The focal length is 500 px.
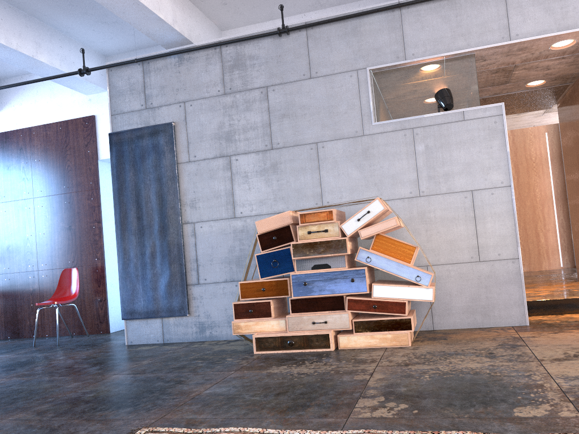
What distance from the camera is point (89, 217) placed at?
7.22 m

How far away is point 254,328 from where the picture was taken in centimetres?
466

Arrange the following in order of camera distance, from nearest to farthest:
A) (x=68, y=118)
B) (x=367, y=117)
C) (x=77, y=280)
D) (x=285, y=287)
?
(x=285, y=287)
(x=367, y=117)
(x=77, y=280)
(x=68, y=118)

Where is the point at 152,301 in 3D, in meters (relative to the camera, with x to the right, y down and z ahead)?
(-1.80, 0.84, 5.72)

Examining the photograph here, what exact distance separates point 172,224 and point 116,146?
1.18m

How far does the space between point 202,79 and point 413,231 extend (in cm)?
291

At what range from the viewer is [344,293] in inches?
175

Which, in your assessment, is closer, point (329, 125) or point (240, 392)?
point (240, 392)

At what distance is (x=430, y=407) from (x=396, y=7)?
397 centimetres

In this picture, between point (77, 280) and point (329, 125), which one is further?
point (77, 280)

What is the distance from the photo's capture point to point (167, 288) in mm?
5652

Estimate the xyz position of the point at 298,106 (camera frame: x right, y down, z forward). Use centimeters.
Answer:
(-14, -130, 537)

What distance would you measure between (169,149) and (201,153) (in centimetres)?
38

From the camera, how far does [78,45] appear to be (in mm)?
6687

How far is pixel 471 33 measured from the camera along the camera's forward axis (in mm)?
4928

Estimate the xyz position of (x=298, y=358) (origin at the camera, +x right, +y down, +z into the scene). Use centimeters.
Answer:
(-10, 109, 418)

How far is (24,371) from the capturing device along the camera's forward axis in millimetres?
4747

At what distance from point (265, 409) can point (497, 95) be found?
17.6 ft

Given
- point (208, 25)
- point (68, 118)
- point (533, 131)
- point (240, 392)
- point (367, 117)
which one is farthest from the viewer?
point (533, 131)

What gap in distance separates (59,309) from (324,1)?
5658 mm

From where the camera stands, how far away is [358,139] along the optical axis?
519 cm

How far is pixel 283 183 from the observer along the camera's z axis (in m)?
5.39
